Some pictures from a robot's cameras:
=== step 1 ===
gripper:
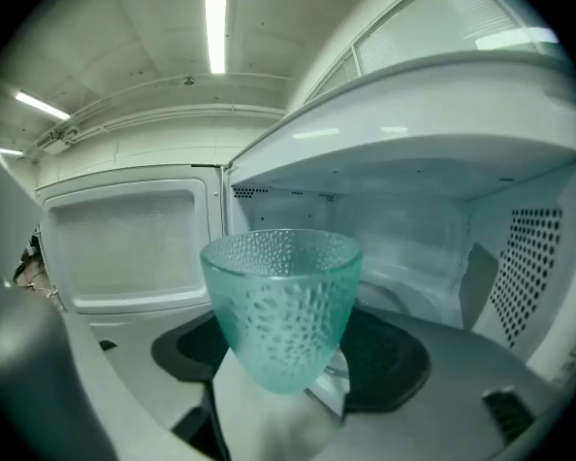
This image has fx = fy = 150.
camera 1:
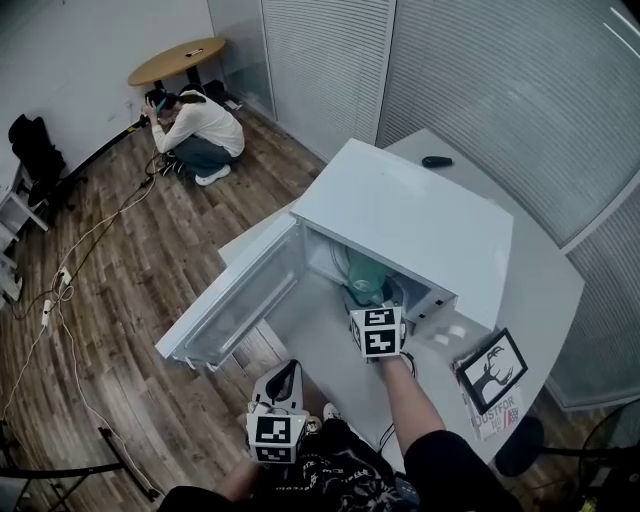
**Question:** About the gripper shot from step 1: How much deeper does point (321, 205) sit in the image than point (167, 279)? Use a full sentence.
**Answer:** The offset in depth of point (321, 205) relative to point (167, 279) is 159 millimeters.

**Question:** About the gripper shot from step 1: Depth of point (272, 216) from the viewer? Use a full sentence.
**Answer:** From the lens, point (272, 216) is about 263 millimeters away.

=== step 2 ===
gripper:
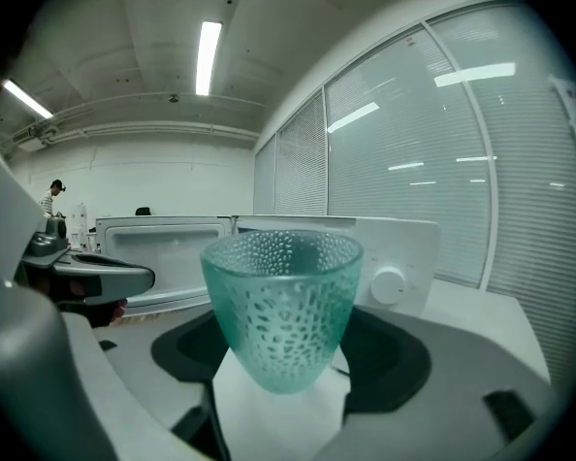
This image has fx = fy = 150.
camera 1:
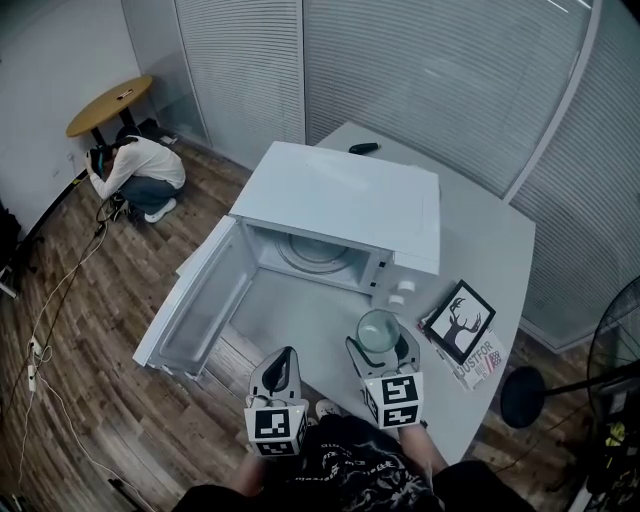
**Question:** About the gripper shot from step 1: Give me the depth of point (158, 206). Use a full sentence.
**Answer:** The camera is separated from point (158, 206) by 162 millimeters.

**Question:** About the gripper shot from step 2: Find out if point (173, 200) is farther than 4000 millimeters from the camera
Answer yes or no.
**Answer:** no

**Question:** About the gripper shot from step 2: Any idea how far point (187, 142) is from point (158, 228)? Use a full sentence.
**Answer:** Measured point to point, point (187, 142) and point (158, 228) are 3292 millimeters apart.

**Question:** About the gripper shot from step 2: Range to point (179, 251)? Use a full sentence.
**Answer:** Point (179, 251) appears at a camera distance of 315 millimeters.

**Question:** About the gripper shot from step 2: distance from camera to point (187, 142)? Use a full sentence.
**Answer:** The camera is separated from point (187, 142) by 2387 millimeters.

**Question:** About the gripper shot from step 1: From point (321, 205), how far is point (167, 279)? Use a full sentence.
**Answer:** As the crow flies, point (321, 205) to point (167, 279) is 338 millimeters.

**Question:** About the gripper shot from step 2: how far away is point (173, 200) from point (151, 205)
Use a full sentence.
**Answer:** As the crow flies, point (151, 205) to point (173, 200) is 451 millimeters.

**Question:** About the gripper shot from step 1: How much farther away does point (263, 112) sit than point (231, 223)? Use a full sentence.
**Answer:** Taking point (231, 223) as the reference, point (263, 112) is farther away by 2046 millimeters.

